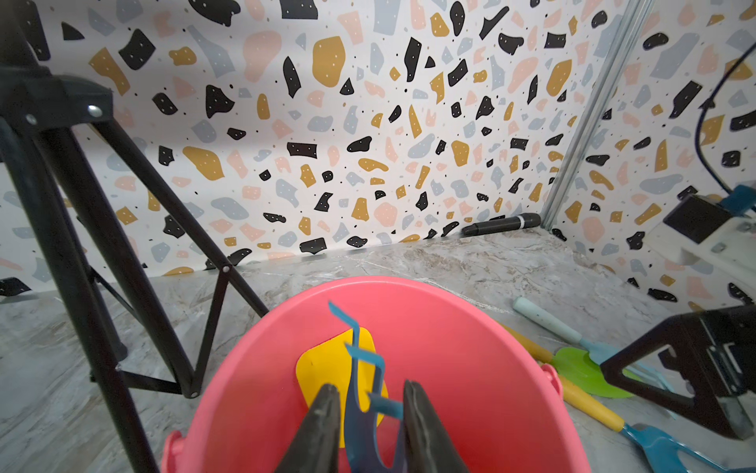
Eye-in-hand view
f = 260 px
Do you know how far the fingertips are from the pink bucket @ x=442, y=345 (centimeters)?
15.1
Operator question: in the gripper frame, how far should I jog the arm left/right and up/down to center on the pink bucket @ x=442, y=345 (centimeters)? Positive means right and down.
(6.0, 8.9)
